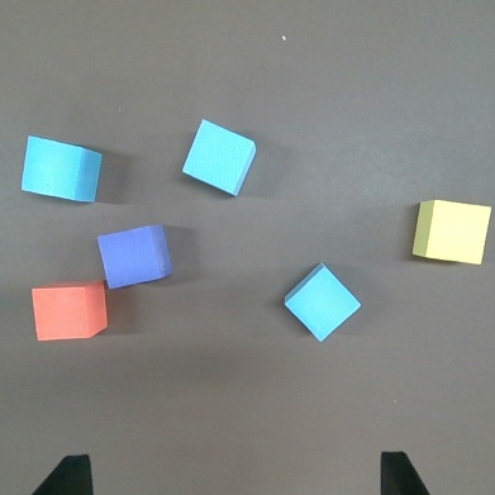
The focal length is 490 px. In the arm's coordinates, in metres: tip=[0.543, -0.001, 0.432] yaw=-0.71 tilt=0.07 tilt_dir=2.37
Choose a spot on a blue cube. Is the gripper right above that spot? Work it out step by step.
Blue cube: pixel (134, 255)
Going straight down, the gripper lands at: (280, 292)
Offset right in the picture ≈ -0.158 m
Offset up in the picture ≈ 0.049 m
Picture right, in the arm's axes = (cos(yaw), sin(yaw)) = (cos(-0.71), sin(-0.71)) = (0.758, -0.652)
Picture up, in the arm's axes = (-sin(yaw), cos(yaw)) = (0.652, 0.758)
Move = offset right * picture right + offset up * picture up = -0.158 * (0.758, -0.652) + 0.049 * (0.652, 0.758) = (-0.088, 0.140) m
New position = tip + move = (0.543, -0.001) + (-0.088, 0.140) = (0.455, 0.139) m
Distance to move = sqrt((-0.088)^2 + 0.140^2) = 0.165 m
Lined up (within 0.02 m)? 0.165 >= 0.02, so no
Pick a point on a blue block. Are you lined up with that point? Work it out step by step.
Blue block: pixel (219, 157)
Going straight down, the gripper lands at: (280, 292)
Offset right in the picture ≈ -0.062 m
Offset up in the picture ≈ 0.151 m
Picture right, in the arm's axes = (cos(yaw), sin(yaw)) = (cos(-0.71), sin(-0.71)) = (0.758, -0.652)
Picture up, in the arm's axes = (-sin(yaw), cos(yaw)) = (0.652, 0.758)
Move = offset right * picture right + offset up * picture up = -0.062 * (0.758, -0.652) + 0.151 * (0.652, 0.758) = (0.051, 0.155) m
New position = tip + move = (0.543, -0.001) + (0.051, 0.155) = (0.594, 0.154) m
Distance to move = sqrt(0.051^2 + 0.155^2) = 0.163 m
Lined up (within 0.02 m)? 0.163 >= 0.02, so no
